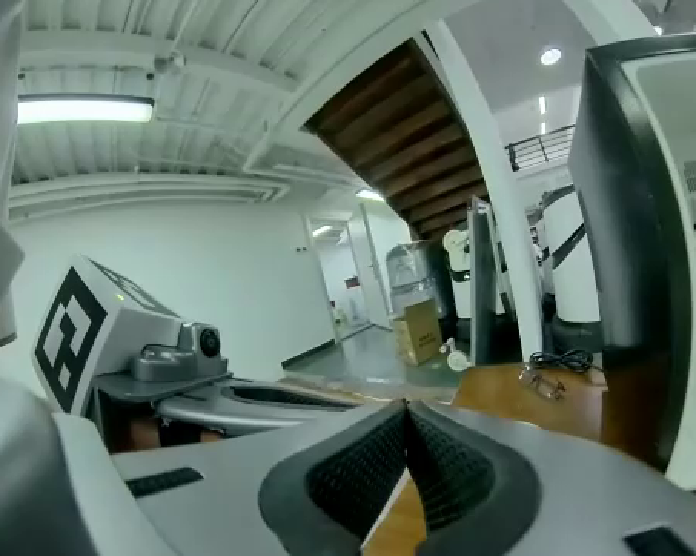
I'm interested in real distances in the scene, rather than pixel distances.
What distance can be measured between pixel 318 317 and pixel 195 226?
8.639ft

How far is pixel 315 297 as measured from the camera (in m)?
4.642

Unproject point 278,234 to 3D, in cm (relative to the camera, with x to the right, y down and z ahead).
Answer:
(-128.1, -80.1, 432.8)

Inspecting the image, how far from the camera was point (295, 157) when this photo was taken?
3.495 m

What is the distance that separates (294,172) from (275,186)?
39.3 centimetres

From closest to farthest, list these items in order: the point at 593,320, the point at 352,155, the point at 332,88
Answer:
the point at 593,320
the point at 332,88
the point at 352,155

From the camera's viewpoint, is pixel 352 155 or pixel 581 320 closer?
pixel 581 320

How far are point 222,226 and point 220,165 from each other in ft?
3.112

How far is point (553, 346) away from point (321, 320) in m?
3.958

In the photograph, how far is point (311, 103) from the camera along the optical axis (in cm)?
228.5

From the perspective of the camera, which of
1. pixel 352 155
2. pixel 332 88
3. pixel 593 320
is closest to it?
pixel 593 320

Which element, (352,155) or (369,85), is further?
(352,155)

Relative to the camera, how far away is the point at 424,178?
3.053 metres

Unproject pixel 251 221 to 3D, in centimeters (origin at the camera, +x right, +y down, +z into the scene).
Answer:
(-168.7, -96.3, 400.9)

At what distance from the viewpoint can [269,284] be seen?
4.058m

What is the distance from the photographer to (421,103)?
228.3 centimetres

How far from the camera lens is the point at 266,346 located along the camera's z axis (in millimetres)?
3805

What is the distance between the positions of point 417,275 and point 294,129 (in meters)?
2.357

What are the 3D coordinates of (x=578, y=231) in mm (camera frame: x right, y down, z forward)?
(1384, -322, 984)

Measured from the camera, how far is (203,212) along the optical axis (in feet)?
11.484

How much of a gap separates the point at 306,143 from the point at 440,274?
2494 mm

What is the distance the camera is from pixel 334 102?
8.149 feet

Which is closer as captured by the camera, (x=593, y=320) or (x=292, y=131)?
(x=593, y=320)
